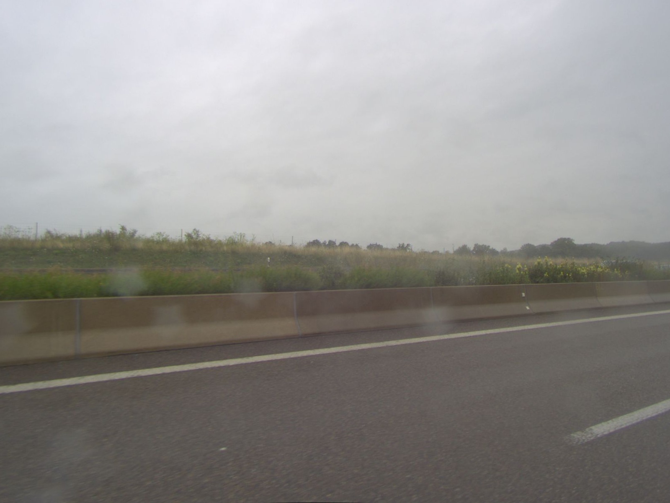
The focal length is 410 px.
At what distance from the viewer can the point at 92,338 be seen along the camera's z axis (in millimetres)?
5869

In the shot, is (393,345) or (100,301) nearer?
(100,301)

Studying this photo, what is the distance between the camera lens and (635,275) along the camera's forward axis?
51.9 feet

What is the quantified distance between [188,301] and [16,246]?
23326 millimetres

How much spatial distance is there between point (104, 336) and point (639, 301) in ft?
53.1

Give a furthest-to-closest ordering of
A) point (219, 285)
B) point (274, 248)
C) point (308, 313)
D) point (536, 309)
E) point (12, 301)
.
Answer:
point (274, 248)
point (536, 309)
point (308, 313)
point (219, 285)
point (12, 301)

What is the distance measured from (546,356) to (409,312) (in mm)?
3089

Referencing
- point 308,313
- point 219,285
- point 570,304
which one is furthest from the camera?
point 570,304

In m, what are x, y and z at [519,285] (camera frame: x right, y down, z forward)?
(5.03, 0.89, 11.46)

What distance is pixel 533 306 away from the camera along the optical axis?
11478 millimetres

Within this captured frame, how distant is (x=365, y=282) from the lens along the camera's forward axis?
8872 mm

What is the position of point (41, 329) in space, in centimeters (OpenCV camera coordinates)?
(-410, 105, 560)

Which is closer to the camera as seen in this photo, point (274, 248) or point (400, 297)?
point (400, 297)

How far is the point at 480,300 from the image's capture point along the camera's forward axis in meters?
10.5

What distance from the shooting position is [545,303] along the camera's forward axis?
11.7 m

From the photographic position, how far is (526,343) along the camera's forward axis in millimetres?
7445

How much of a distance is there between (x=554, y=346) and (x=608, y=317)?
503 cm

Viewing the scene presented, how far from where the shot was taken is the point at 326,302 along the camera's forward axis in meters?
8.11

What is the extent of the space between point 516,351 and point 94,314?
6.66 m

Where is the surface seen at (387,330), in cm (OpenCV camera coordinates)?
(107, 157, 857)

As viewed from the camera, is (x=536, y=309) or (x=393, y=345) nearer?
(x=393, y=345)

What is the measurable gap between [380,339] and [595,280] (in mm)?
9635

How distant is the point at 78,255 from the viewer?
24.4m
